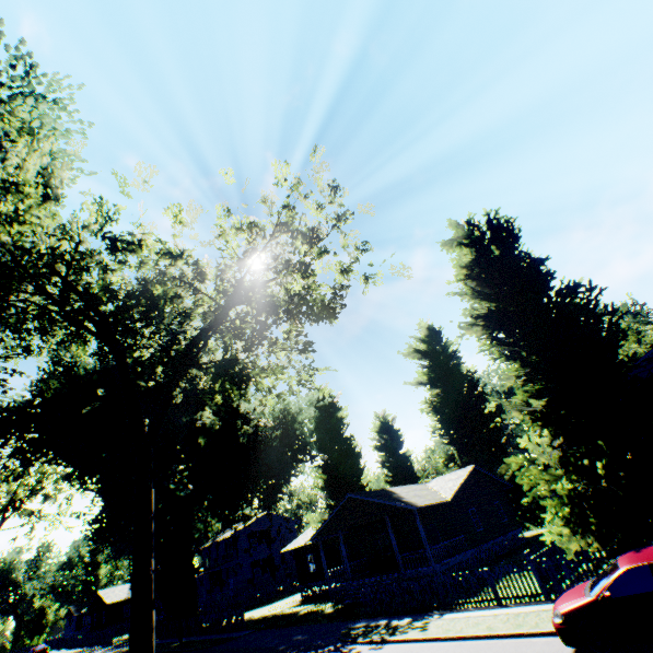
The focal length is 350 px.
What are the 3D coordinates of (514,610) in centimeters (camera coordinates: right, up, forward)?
(676, -1024, 1234)

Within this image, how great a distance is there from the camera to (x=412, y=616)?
15.4 metres

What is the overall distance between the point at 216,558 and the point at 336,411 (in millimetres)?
29440

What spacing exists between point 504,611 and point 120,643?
4794 centimetres

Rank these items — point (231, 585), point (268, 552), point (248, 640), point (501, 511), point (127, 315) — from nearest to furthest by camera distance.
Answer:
point (127, 315), point (248, 640), point (501, 511), point (231, 585), point (268, 552)

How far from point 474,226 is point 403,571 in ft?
72.1

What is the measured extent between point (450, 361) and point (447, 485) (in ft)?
58.3

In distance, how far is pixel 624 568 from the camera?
809 cm

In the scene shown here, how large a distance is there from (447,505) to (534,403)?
17092mm

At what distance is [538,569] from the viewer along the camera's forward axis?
1313 cm

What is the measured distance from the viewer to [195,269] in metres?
10.8

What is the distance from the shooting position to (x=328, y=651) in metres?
13.9

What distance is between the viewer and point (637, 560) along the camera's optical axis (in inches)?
318

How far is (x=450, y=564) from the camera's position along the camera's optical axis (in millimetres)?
22642

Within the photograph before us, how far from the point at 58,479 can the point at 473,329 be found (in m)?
49.9

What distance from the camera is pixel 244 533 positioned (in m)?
47.7

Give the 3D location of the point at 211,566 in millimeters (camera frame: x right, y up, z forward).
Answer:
(-16625, -34720, 49629)

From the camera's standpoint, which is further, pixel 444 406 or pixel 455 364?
pixel 455 364

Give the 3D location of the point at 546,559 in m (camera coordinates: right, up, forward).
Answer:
(8.31, -8.82, 13.03)

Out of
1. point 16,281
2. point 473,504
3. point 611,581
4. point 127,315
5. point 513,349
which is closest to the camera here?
point 16,281

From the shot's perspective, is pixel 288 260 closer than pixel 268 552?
Yes

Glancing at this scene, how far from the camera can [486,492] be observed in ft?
101

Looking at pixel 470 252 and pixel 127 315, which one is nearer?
pixel 127 315
